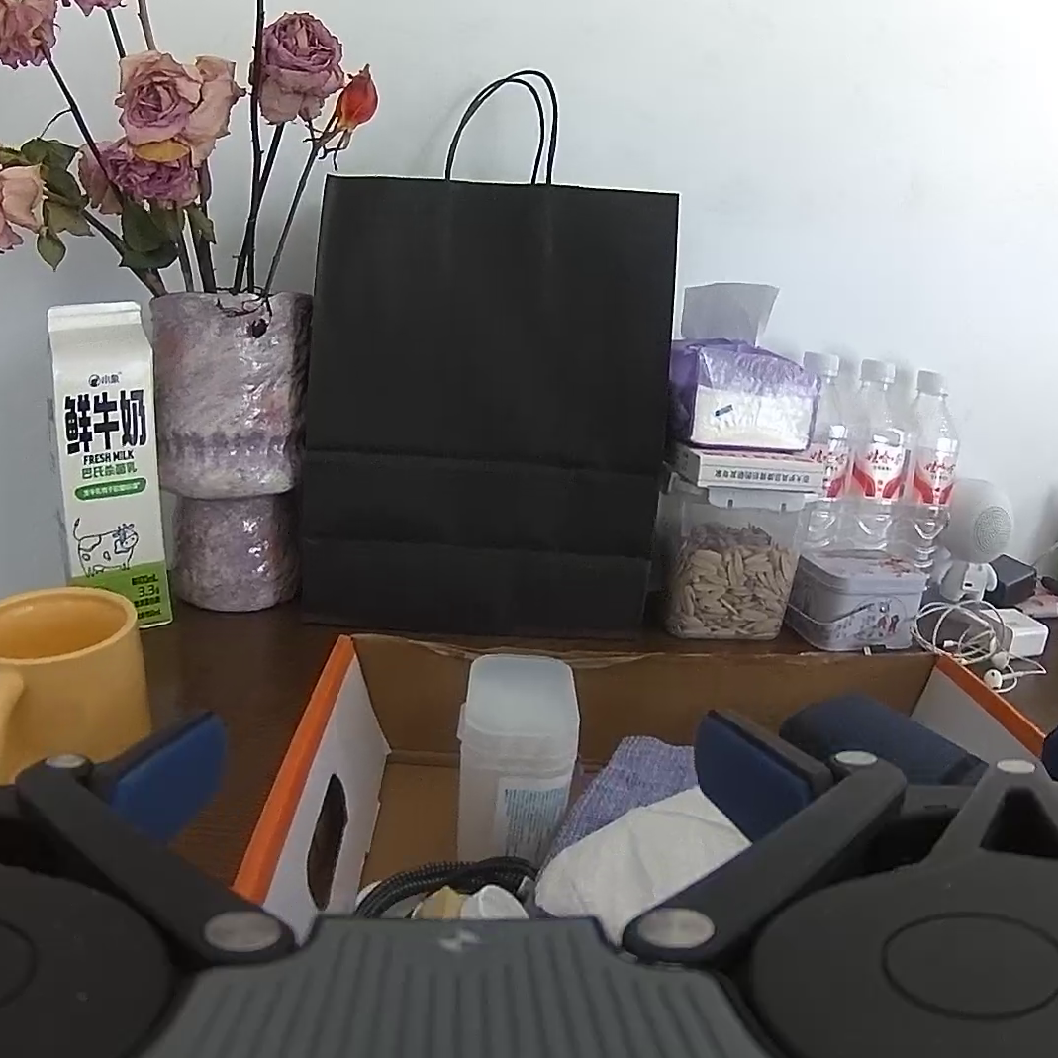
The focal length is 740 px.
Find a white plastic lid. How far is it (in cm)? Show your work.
Location: (518, 697)
Opposite edges: (467, 692), (578, 707)
Size in the image = √((578 − 467)² + (707 − 692)²) = 112 px
True size ≈ 4.3 cm
Distance from the camera = focal length × true size / size in the image = 740 × 4.3 / 112 = 28.4 cm
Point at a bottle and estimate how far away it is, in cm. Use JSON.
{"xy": [875, 429], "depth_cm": 58.4}
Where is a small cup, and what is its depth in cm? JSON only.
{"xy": [56, 675], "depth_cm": 29.5}
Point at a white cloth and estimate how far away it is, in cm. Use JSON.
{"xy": [650, 853], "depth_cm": 22.2}
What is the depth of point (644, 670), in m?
0.353
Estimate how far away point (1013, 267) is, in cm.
56.9
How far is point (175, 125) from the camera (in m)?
0.369
